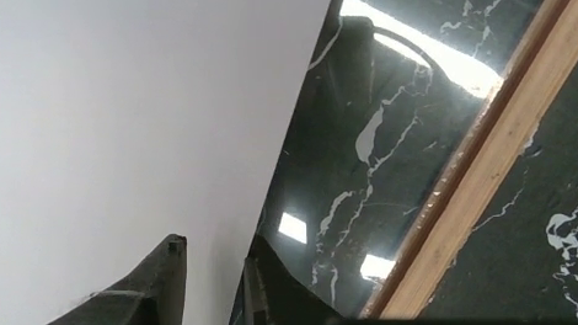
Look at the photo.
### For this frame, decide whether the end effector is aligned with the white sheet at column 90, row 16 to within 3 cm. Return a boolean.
False

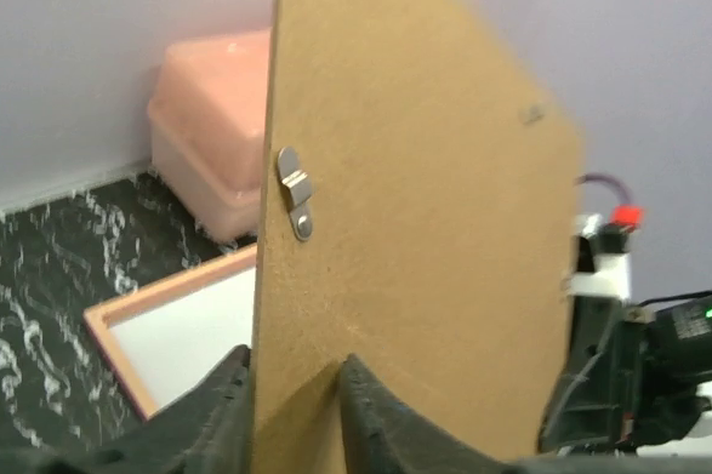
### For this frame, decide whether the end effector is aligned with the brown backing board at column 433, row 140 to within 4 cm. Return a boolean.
False

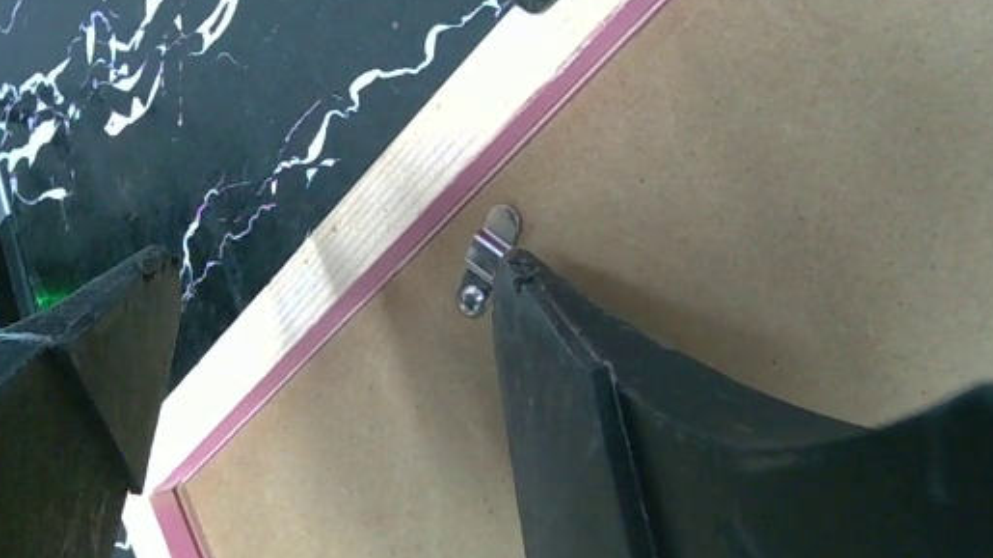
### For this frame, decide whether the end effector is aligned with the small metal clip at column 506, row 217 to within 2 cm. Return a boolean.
False

